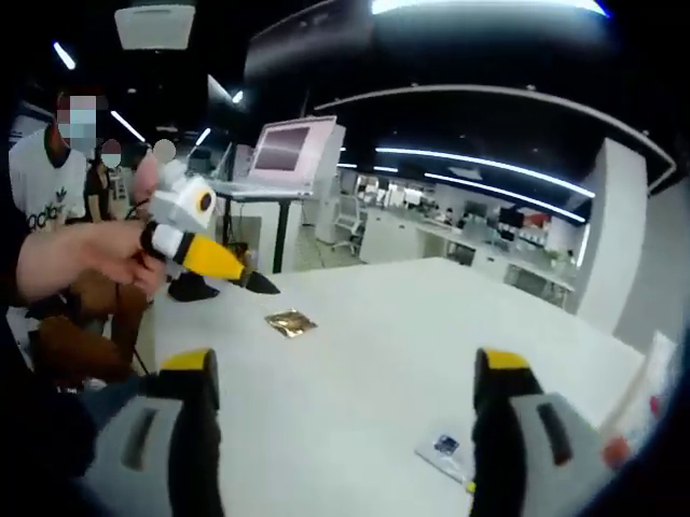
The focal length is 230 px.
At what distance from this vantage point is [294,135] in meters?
0.655

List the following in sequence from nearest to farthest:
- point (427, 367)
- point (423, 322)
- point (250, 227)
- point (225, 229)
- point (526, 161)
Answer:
point (427, 367) → point (423, 322) → point (225, 229) → point (250, 227) → point (526, 161)

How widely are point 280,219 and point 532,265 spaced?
106.66 inches

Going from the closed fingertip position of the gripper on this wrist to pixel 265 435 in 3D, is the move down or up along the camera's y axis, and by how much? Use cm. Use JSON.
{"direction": "down", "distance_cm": 10.6}

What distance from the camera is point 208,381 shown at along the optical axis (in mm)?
70

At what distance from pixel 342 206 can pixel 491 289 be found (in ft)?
10.631

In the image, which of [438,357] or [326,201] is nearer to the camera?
[438,357]

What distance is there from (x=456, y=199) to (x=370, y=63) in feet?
12.298

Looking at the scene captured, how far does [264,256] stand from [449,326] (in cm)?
189.8

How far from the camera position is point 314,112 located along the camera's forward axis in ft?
14.508

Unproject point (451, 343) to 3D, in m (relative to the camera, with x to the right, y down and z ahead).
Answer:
(0.194, 0.157, 0.356)

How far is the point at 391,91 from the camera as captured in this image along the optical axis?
268.0cm

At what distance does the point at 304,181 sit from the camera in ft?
2.015

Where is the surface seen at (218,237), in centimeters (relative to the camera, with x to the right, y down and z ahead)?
(-99.2, -15.2, 158.8)

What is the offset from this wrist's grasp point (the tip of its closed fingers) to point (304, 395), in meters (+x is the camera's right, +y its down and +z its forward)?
(-0.054, 0.095, 0.081)

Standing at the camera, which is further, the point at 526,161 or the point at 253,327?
the point at 526,161

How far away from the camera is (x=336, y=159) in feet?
16.102

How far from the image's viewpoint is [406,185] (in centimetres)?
524.7

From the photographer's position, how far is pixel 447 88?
209.5 cm

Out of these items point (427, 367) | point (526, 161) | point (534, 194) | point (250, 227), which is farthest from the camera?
point (534, 194)

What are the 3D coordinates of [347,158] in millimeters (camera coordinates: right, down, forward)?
(97, -2585, 5582)

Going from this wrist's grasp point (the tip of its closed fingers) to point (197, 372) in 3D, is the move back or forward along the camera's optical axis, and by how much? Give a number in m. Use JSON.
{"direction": "back", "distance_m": 0.056}

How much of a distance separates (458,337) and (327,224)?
3761 millimetres

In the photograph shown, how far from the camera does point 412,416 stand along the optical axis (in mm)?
198

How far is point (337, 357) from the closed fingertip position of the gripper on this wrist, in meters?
0.178

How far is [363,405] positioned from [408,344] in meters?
0.157
